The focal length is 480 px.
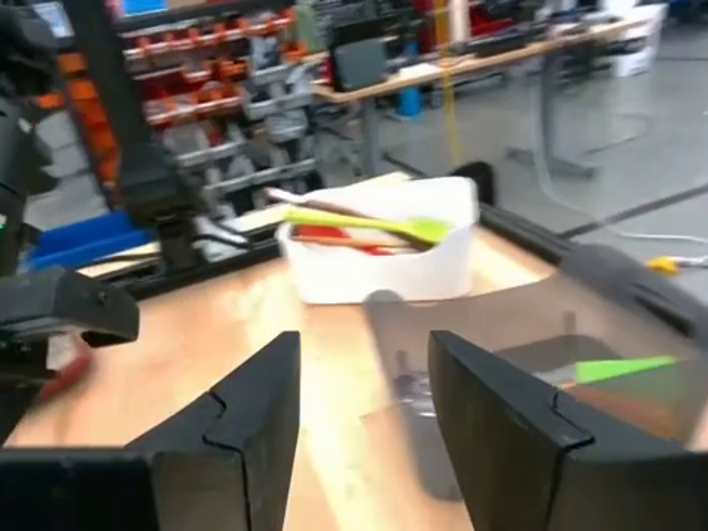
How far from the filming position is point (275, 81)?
2035 millimetres

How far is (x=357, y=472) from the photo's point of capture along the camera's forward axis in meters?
0.325

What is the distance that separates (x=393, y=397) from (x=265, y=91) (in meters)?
1.911

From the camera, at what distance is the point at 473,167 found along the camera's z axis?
0.695 metres

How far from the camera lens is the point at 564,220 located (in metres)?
2.420

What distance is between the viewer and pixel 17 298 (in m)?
0.163

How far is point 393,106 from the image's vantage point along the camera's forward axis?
13.361ft

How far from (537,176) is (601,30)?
800 mm

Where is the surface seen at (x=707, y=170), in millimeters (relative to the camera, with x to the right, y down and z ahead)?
(1845, -499, 2673)

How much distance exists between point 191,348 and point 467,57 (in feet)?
7.786

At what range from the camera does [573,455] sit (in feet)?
0.192

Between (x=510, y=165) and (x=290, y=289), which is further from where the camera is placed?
(x=510, y=165)

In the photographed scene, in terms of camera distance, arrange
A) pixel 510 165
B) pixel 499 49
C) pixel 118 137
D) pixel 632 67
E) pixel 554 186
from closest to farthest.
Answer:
pixel 118 137, pixel 499 49, pixel 554 186, pixel 510 165, pixel 632 67

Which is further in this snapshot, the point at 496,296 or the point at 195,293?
the point at 195,293

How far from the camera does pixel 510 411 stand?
71mm

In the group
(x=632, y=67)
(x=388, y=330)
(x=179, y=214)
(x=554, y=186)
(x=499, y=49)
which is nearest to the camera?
(x=388, y=330)

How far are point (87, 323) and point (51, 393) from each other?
341 millimetres

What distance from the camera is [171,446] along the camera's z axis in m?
0.056

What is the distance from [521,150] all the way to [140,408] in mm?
3385

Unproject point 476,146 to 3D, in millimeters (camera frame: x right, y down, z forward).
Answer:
(895, -876, 3642)

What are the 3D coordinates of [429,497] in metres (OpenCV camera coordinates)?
(0.046, 0.144, 0.303)

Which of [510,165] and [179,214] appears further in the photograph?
[510,165]

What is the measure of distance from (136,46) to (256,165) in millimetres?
696
